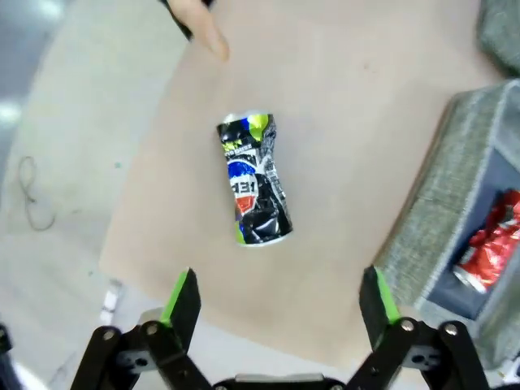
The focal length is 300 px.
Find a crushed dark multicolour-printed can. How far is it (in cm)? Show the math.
Pixel: (253, 181)
Opposite edges: (244, 114), (265, 244)
Size in pixels = √((265 − 244)² + (244 − 114)²) = 132 px
Physical size ≈ 10.7 cm
Depth = focal length × physical size ÷ size in pixels = 300 × 10.7 ÷ 132 = 24.3 cm
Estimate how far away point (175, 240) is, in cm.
29.0
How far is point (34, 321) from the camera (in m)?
1.260
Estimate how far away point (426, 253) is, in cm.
22.6
